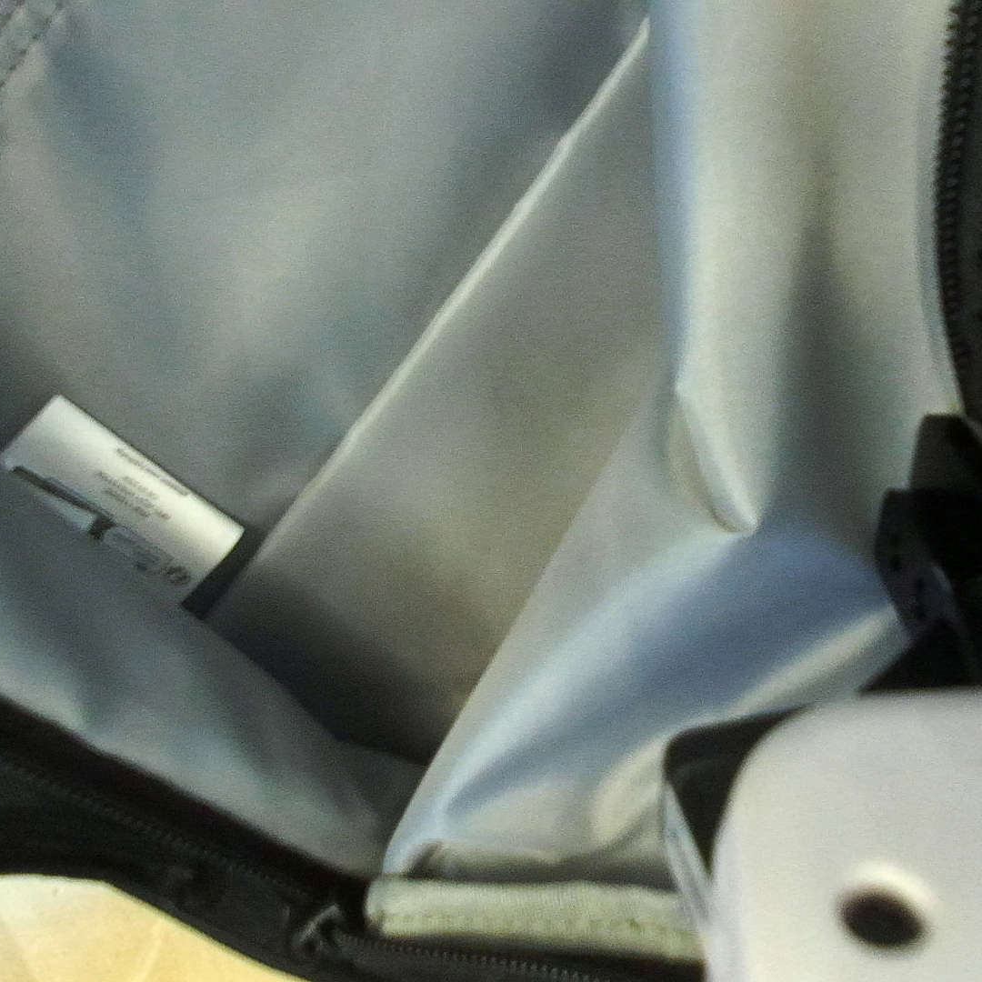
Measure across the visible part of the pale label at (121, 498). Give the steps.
Actual size ≈ 5.1 cm
Endpoints: (25, 427), (216, 568)
Apparent size = √((216 − 25)² + (568 − 427)²) = 237 px
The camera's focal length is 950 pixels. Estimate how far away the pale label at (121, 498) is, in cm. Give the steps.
Distance from the camera = focal length × actual size ÷ apparent size = 950 × 5.1 ÷ 237 = 20.4 cm
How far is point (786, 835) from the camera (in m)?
0.078
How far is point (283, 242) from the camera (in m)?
0.213
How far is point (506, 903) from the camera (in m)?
0.150
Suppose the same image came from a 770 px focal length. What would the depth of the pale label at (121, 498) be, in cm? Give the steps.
Distance from the camera = focal length × actual size ÷ apparent size = 770 × 5.1 ÷ 237 = 16.6 cm
